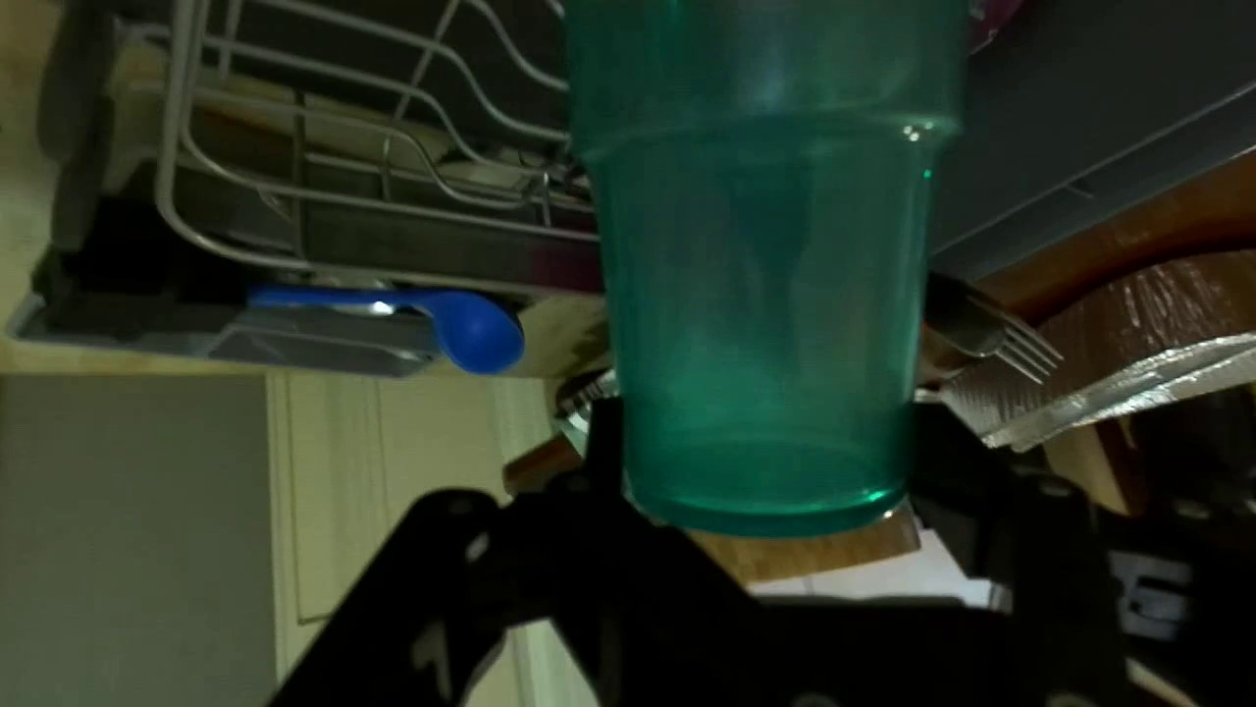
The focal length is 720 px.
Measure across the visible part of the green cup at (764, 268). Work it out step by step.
True span ≈ 6.3 cm
Edge pixels: (603, 268), (924, 268)
Span in the image = 924 − 603 = 321 px
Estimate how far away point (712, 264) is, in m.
0.131
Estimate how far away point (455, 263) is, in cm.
36.3
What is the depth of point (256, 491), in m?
2.347
